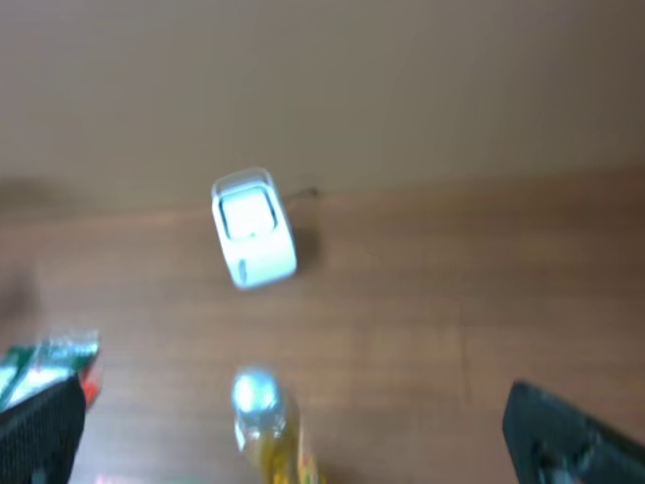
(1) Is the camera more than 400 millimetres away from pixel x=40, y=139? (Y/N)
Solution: Y
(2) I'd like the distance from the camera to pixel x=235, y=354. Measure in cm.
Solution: roughly 50.1 centimetres
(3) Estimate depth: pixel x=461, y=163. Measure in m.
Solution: roughly 0.685 metres
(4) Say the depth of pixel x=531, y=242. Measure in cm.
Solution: roughly 57.6 centimetres
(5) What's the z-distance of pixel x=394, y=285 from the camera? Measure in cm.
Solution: roughly 55.2 centimetres
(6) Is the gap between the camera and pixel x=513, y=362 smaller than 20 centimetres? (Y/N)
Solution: N
